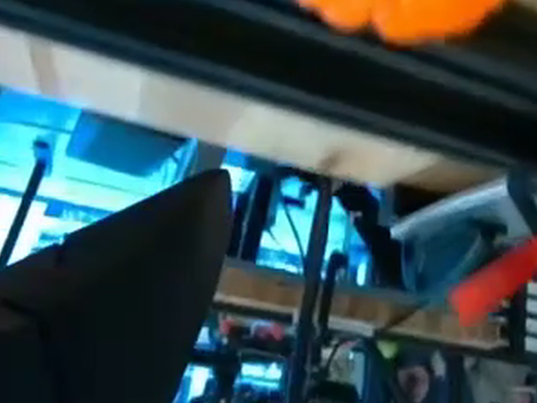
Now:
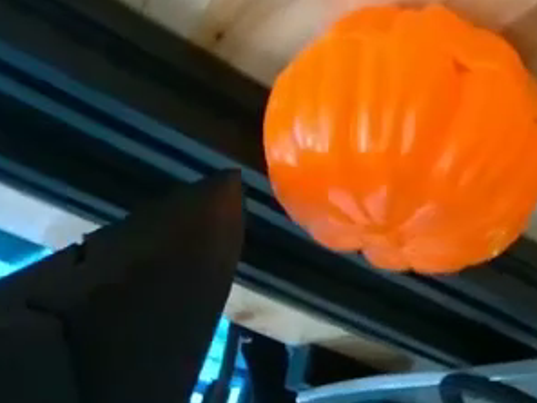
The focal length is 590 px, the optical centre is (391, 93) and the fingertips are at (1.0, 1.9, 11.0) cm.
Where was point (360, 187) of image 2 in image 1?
out of view
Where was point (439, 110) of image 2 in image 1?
out of view
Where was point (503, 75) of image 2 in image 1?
out of view
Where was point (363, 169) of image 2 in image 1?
out of view
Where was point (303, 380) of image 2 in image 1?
[393, 213]
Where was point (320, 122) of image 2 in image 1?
out of view
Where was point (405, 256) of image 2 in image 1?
[408, 14]
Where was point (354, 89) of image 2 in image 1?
out of view
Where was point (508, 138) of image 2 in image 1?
out of view
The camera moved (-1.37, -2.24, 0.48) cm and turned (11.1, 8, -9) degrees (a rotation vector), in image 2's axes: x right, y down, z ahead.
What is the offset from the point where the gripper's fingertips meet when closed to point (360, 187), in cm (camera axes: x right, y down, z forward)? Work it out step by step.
In image 1: out of view, so can't triangulate
Depth ≈ 9.3 cm
Right of the camera = (x - centre x) × depth / focal length = (360 - 391) × 9.3 / 590 = -0.5 cm
Down from the camera = (y - centre y) × depth / focal length = (187 - 93) × 9.3 / 590 = 1.5 cm
From the fingertips = (right, down, depth) - fingertips = (-0.5, 1.5, 9.3) - (1.0, 1.9, 11.0) = (-1.5, -0.4, -1.7) cm
Between the fingers? yes
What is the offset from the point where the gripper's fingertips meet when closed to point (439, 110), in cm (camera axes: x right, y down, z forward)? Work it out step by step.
In image 1: out of view, so can't triangulate
Depth ≈ 8.9 cm
Right of the camera = (x - centre x) × depth / focal length = (439 - 391) × 8.9 / 590 = 0.7 cm
Down from the camera = (y - centre y) × depth / focal length = (110 - 93) × 8.9 / 590 = 0.3 cm
From the fingertips = (right, down, depth) - fingertips = (0.7, 0.3, 8.9) - (1.0, 1.9, 11.0) = (-0.3, -1.6, -2.1) cm
Between the fingers? no
